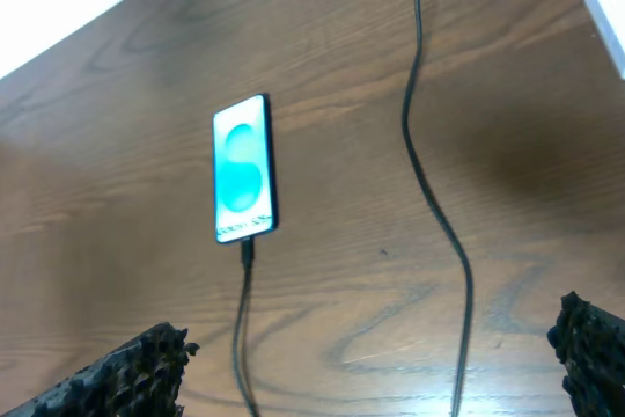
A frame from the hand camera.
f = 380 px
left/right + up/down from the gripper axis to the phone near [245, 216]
left 0.112 metres, then down 0.096 metres
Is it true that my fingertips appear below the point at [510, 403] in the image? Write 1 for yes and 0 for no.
0
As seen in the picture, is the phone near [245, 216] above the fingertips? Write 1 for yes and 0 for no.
1
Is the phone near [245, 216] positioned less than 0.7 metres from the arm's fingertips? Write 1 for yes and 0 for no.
1
